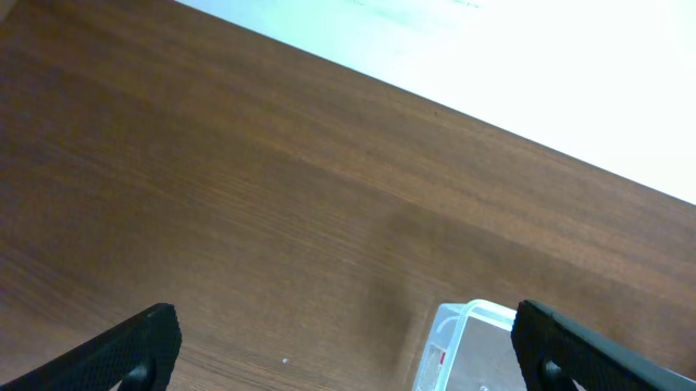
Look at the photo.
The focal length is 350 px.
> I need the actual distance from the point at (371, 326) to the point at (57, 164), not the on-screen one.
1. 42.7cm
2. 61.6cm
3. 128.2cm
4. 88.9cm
1
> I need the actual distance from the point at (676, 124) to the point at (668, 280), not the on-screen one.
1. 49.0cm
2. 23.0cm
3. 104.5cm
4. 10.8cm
2
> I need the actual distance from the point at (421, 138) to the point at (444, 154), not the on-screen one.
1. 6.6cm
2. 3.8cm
2
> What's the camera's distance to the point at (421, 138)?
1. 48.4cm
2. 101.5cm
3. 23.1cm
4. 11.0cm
1
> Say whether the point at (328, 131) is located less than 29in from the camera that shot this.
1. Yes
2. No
1
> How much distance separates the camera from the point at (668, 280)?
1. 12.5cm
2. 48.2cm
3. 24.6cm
2
